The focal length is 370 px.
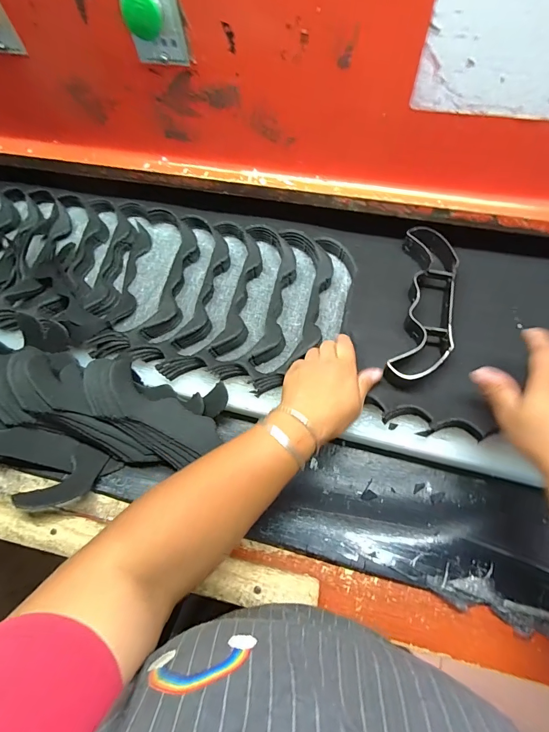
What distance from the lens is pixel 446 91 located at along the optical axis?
37.1 centimetres

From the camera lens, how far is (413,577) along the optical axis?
0.392 metres

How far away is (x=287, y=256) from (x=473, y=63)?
0.280 m

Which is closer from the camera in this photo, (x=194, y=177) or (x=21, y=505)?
(x=21, y=505)

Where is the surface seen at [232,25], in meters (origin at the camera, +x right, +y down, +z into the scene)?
(-0.042, -0.340, 0.368)

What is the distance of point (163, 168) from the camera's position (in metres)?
0.525

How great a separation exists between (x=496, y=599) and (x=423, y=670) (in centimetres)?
20.6

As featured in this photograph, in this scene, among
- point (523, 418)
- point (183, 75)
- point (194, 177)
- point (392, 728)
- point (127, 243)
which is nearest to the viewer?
point (392, 728)

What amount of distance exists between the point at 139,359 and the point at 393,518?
37.6 cm

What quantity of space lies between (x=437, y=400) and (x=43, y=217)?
664mm

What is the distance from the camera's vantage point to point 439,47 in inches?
13.48

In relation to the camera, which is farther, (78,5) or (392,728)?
(78,5)

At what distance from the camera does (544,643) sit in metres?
0.364

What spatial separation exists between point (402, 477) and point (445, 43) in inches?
17.85

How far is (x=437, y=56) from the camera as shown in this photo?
349mm

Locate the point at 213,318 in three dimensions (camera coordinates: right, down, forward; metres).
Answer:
(-0.088, -0.068, 0.529)

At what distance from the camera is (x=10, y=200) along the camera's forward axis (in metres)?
0.623

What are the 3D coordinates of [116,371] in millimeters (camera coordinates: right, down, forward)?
(-196, 7, 454)

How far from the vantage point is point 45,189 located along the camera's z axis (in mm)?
597

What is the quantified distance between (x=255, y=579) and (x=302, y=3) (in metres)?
0.558

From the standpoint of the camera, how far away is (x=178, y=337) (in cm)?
50.2

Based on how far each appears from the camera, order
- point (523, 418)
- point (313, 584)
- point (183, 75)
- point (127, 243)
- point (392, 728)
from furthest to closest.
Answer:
point (127, 243) → point (183, 75) → point (313, 584) → point (523, 418) → point (392, 728)
